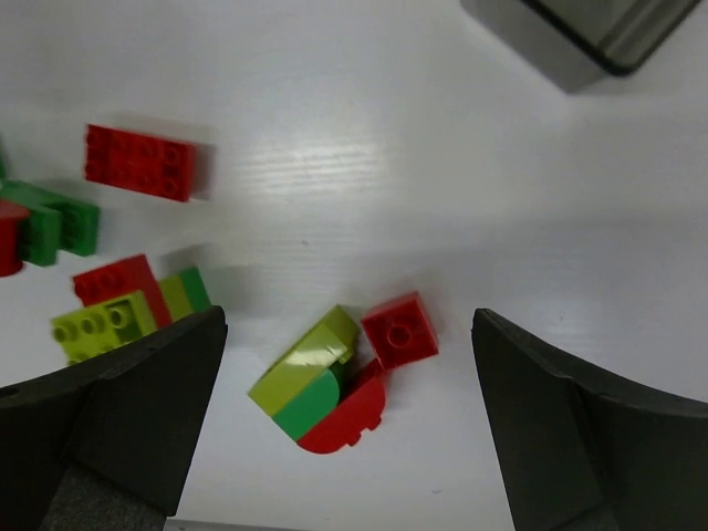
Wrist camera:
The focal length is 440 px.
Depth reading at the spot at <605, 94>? About 8.1 inches
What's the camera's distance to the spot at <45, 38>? About 9.9 inches
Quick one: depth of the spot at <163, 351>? About 4.2 inches
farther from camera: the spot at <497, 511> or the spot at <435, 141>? The spot at <497, 511>
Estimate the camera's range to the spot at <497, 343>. About 4.8 inches
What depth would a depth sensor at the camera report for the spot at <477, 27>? About 8.2 inches
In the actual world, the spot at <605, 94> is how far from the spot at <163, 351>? About 8.5 inches
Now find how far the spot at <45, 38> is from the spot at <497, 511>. About 15.3 inches
